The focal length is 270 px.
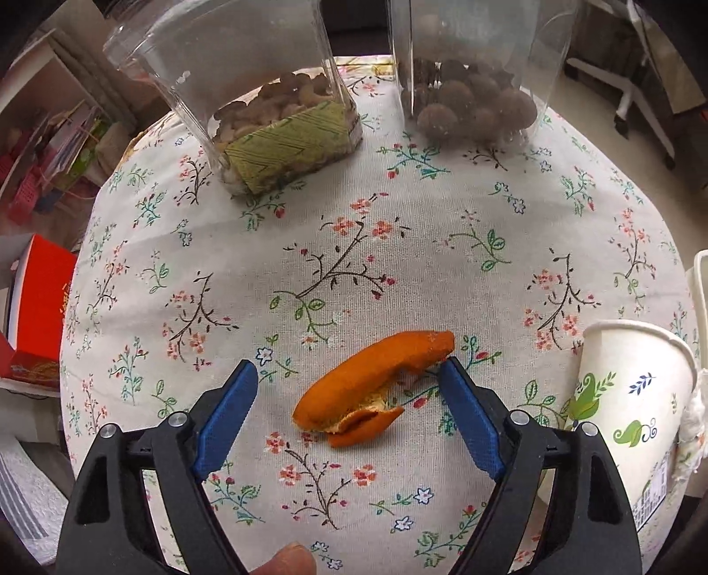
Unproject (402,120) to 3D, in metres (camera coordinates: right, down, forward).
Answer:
(0.036, -0.115, 0.152)

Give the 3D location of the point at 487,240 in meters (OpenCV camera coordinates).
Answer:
(0.069, -0.026, 0.122)

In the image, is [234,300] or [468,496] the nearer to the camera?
[468,496]

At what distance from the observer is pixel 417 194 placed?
0.13 metres

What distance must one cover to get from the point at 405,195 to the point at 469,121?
65mm

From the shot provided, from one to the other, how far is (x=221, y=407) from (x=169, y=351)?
84mm

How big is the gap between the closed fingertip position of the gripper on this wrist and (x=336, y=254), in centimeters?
5.4

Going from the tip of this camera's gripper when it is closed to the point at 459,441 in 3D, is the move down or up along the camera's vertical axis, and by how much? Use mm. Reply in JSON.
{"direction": "down", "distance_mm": 30}

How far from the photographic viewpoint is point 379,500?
9.7 cm

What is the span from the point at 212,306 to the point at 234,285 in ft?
0.06

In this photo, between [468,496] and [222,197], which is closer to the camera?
[468,496]

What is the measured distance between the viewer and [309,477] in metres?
0.10

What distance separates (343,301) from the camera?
126 millimetres

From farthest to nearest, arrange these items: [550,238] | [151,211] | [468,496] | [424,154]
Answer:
[151,211] → [424,154] → [550,238] → [468,496]

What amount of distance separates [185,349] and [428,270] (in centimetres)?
13.5

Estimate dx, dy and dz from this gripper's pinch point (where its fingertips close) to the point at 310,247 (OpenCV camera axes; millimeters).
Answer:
(-19, -57, 4)

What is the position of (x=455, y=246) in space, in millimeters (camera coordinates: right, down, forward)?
(52, -23, 124)

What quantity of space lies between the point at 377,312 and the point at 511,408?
3.09 inches

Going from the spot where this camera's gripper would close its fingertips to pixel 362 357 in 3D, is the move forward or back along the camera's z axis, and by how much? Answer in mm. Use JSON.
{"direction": "back", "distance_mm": 30}

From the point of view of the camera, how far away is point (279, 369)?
0.399ft

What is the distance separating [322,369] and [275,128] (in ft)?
0.39

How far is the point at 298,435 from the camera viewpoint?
0.11 metres

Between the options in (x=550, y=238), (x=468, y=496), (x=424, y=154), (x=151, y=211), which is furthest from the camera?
(x=151, y=211)

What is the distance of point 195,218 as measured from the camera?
0.15 metres

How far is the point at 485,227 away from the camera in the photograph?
12.4 cm

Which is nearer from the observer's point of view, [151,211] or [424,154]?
[424,154]

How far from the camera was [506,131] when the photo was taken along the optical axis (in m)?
0.13
